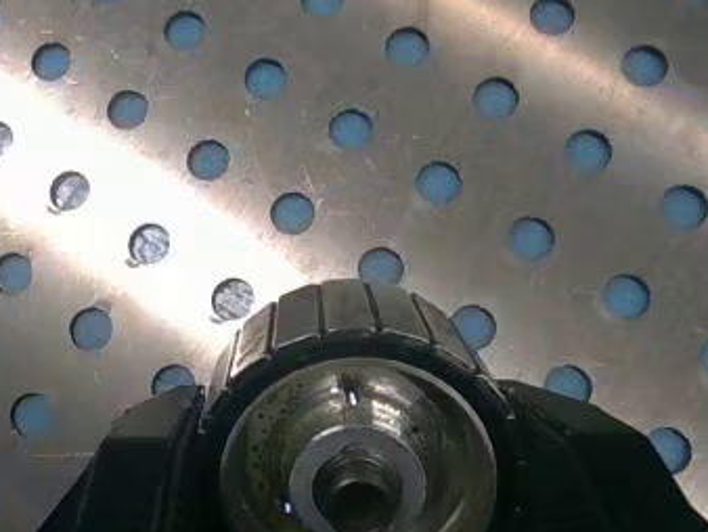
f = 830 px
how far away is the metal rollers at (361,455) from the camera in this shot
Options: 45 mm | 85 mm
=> 85 mm
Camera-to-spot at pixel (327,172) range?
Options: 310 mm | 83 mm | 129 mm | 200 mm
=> 129 mm
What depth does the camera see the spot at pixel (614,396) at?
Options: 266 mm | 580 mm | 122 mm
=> 122 mm
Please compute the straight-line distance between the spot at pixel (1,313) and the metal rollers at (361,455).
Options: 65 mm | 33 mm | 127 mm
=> 65 mm
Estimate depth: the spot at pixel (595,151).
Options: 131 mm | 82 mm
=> 131 mm
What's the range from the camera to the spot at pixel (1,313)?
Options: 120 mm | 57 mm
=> 120 mm
